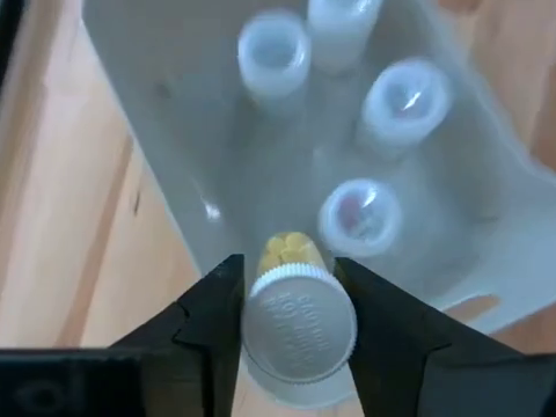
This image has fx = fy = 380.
the point at 397,367 depth (from camera): 6.7 cm
3D distance between the point at 256,337 and the point at 265,139: 17.2 cm
camera-to-point at 507,292 distance: 22.2 cm
the point at 256,337 vs the point at 265,139 nearer: The point at 256,337
camera depth of the point at 160,169: 23.6 cm
